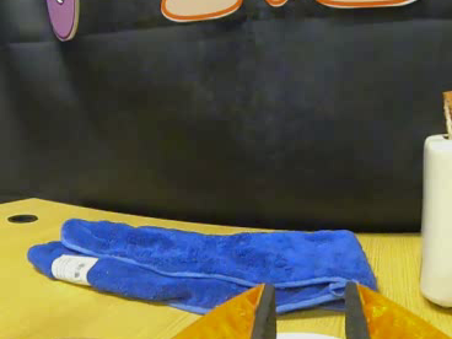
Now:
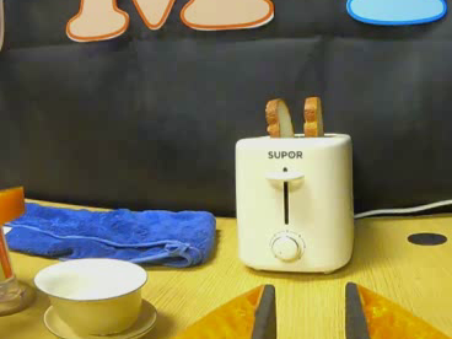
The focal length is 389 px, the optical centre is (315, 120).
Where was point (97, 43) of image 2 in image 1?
[202, 24]
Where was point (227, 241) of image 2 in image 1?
[388, 268]
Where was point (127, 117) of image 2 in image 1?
[241, 114]
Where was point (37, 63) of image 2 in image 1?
[121, 51]
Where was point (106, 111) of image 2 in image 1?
[213, 107]
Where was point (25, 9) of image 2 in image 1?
out of view
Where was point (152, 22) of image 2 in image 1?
out of view
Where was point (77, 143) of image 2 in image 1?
[174, 146]
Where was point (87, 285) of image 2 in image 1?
out of view
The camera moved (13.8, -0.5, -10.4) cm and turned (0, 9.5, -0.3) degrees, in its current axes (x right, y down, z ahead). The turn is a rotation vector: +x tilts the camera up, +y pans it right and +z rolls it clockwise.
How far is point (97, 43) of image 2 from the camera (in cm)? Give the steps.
In image 1: (202, 24)
Lens distortion: too large to triangulate
Estimated depth ~ 61.8 cm
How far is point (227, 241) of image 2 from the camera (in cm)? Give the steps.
In image 1: (388, 268)
Lens distortion: too large to triangulate
Estimated depth ~ 54.7 cm
